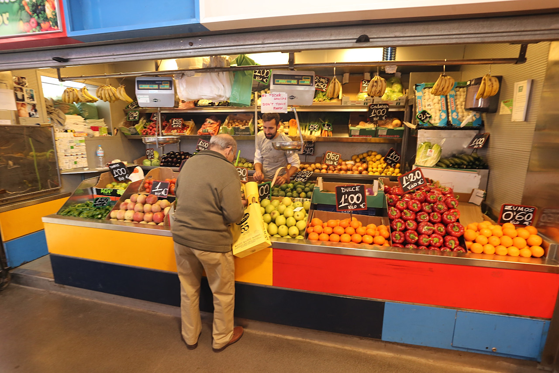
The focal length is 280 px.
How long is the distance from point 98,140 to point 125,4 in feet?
13.2

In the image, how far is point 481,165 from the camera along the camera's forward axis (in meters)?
3.62

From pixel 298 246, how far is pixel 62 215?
2970 mm

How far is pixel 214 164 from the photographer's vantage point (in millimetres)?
2260

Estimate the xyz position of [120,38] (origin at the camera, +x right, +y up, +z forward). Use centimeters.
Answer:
(-140, 130, 250)

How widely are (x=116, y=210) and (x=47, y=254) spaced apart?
7.56 feet

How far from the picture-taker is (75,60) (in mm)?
2752

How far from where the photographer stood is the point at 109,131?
19.7 ft

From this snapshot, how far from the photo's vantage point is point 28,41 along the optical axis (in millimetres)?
2529

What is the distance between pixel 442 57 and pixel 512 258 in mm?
3729

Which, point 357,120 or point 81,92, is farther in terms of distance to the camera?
point 357,120

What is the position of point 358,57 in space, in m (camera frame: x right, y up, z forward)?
(1.38, 2.26, 4.96)

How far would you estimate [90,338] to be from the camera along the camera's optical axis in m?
2.76

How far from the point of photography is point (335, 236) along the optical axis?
2.63 m

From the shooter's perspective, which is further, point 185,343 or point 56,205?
point 56,205

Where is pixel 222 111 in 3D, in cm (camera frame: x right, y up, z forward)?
(-110, 144, 546)

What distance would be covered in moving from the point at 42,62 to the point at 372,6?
3.15 metres

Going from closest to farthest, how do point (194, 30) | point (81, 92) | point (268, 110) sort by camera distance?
point (194, 30), point (268, 110), point (81, 92)

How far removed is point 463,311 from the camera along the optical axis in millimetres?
2367

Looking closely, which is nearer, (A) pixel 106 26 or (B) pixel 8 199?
(A) pixel 106 26

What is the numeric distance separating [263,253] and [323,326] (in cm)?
89

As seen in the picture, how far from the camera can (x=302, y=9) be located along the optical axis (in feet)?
6.45

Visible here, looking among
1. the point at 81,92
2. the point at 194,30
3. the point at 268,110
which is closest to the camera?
the point at 194,30
